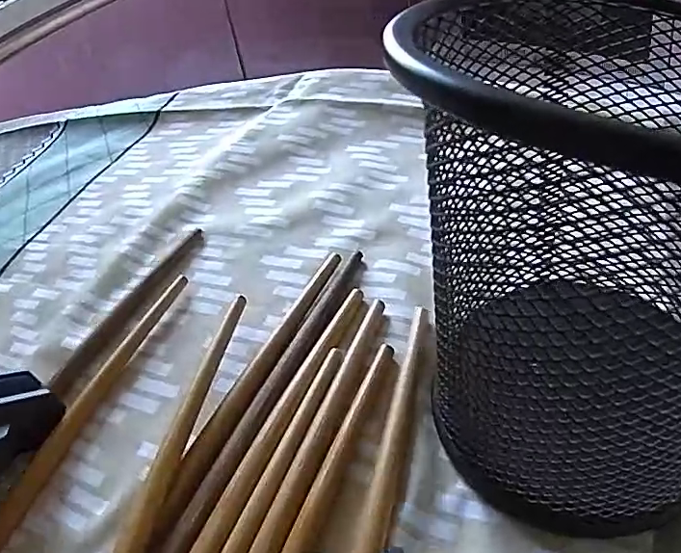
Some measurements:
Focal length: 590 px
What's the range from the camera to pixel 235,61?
47 in.
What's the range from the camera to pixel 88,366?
7 in.
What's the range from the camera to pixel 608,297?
3 in.
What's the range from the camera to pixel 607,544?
5 in.
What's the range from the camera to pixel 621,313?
3 in.
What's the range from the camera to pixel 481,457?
5 in.
